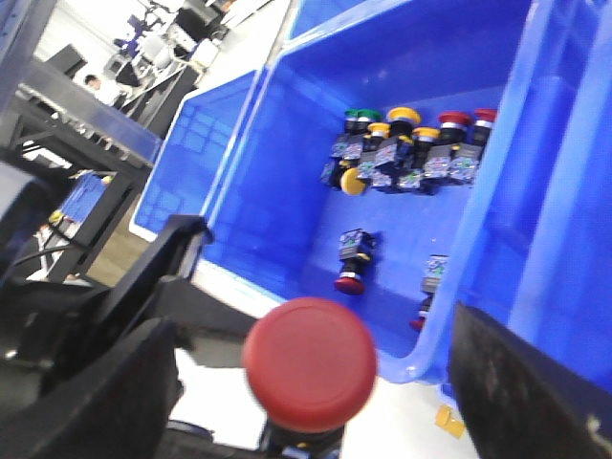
- How wide do my fingers need to spread to hold the red button at pixel 309,356 in centimetres? Number only.
= 3.7
- What's the distance to the blue crate at pixel 208,120 from the camera position in centimetres? Number only.
= 109.2
